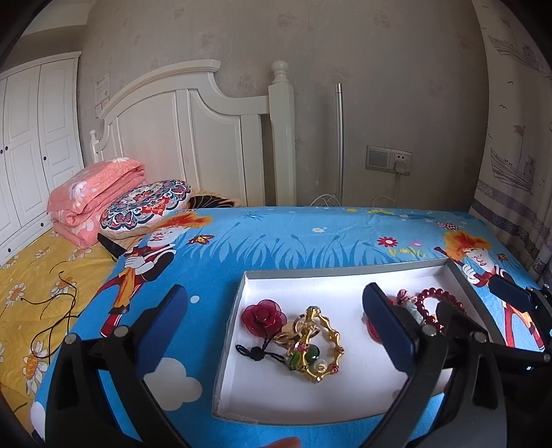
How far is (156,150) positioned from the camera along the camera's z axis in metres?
0.91

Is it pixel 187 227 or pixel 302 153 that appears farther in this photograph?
pixel 302 153

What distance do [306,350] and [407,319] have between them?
10.7 centimetres

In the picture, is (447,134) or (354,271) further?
(447,134)

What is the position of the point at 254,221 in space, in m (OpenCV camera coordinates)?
(-0.041, -0.012, 0.408)

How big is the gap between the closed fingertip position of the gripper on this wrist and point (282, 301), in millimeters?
115

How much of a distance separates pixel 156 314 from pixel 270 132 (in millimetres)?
762

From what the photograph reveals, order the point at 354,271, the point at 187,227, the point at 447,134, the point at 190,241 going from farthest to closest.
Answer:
the point at 447,134 → the point at 187,227 → the point at 190,241 → the point at 354,271

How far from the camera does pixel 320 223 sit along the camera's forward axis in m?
0.40

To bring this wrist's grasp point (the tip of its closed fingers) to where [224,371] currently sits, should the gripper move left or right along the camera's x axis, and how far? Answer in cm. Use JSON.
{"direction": "left", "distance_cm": 4.2}

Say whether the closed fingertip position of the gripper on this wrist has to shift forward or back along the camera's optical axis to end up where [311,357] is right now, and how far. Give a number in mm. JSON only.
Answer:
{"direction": "forward", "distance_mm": 36}

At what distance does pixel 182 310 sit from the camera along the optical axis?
0.10 m

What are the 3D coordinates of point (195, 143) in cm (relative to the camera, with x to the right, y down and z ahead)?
(-34.6, -36.4, 82.7)

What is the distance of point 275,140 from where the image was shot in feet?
2.29

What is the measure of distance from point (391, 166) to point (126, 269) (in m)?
0.82

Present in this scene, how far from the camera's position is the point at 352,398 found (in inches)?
5.12

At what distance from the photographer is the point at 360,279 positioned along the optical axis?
24.2cm

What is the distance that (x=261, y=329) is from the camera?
0.19 metres

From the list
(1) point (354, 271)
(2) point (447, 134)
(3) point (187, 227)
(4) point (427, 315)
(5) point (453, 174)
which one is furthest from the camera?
(5) point (453, 174)

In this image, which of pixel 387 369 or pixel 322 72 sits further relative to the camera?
pixel 322 72

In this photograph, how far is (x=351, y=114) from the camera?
63.3 cm

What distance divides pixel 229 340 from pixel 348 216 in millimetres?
336

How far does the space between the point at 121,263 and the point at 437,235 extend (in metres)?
0.60

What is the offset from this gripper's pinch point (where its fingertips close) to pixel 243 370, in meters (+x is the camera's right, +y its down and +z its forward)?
(-0.030, 0.099, 0.034)

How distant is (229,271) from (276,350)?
0.472ft

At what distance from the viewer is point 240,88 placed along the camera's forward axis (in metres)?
0.70

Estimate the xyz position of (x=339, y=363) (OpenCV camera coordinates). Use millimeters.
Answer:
(60, 129, 164)
